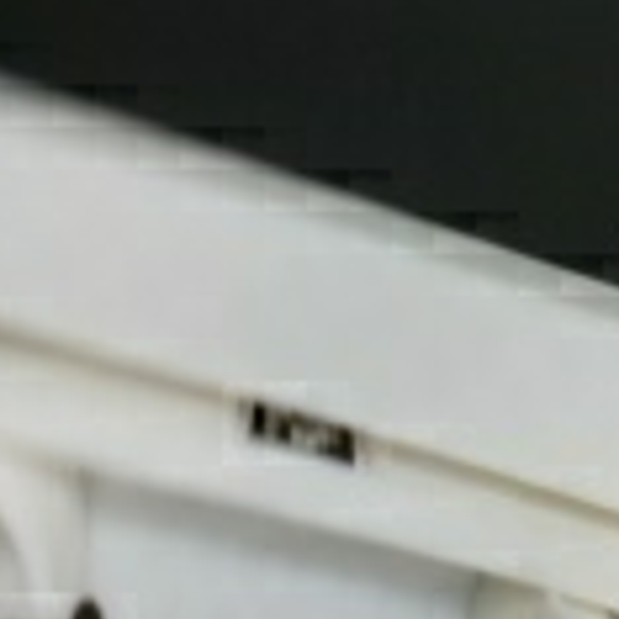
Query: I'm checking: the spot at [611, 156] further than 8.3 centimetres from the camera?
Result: Yes.
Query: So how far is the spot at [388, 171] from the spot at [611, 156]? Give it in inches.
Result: 1.9 inches.
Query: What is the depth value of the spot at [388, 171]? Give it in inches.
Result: 6.9 inches.
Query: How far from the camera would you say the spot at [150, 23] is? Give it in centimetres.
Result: 17.3 centimetres.
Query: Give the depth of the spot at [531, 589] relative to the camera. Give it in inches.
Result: 6.4 inches.
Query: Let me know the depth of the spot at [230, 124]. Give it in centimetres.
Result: 17.5 centimetres.
